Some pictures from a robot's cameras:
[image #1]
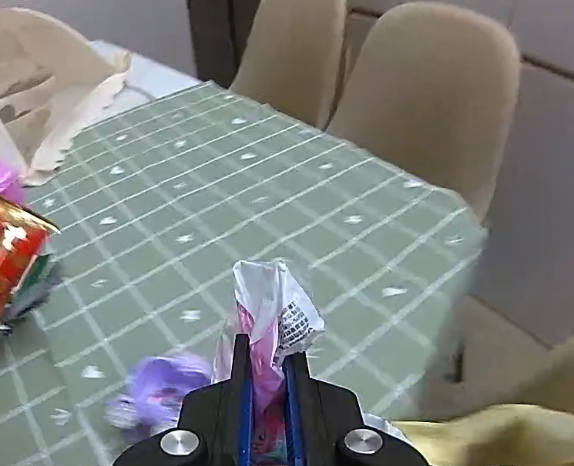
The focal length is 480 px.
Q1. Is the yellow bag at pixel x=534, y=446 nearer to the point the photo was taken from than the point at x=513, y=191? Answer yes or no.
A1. yes

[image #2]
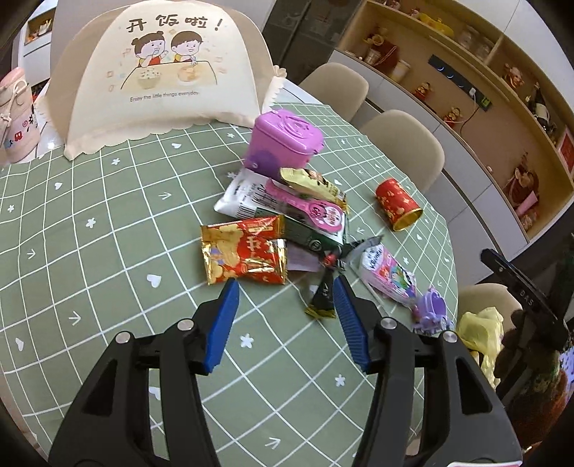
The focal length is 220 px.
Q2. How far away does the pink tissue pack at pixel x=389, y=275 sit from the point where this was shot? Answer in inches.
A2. 11.6 inches

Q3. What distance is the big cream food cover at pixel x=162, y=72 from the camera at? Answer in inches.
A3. 9.6 inches

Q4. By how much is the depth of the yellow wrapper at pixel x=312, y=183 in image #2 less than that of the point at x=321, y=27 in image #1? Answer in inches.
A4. 36.2 inches

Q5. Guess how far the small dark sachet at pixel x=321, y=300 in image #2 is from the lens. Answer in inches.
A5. 8.6 inches

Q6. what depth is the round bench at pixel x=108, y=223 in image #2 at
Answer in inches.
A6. 7.4 inches

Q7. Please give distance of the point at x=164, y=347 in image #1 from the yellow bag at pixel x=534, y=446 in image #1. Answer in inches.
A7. 11.3 inches

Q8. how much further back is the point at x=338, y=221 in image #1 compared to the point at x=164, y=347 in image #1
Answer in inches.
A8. 4.7 inches

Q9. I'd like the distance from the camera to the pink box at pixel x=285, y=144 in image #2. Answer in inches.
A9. 9.4 inches

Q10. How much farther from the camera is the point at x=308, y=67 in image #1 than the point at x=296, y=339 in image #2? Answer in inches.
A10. 39.8 inches

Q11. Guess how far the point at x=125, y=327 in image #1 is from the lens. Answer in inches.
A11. 15.4 inches

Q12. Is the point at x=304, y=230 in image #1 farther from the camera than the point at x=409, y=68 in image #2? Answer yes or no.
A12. no

